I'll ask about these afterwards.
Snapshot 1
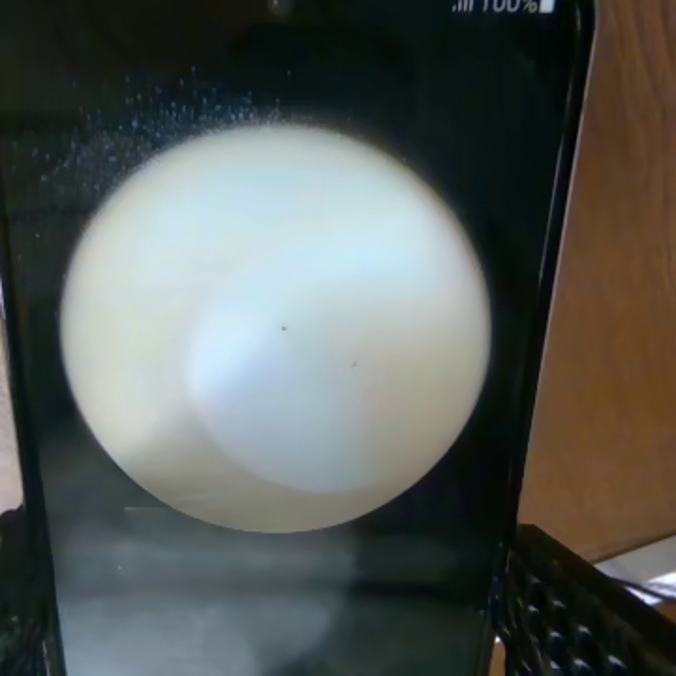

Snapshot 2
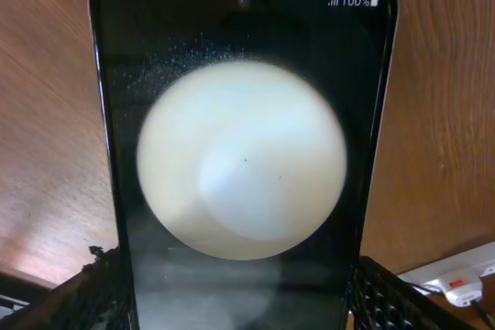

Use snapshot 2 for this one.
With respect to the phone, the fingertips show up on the left side of the frame.
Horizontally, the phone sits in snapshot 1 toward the right.
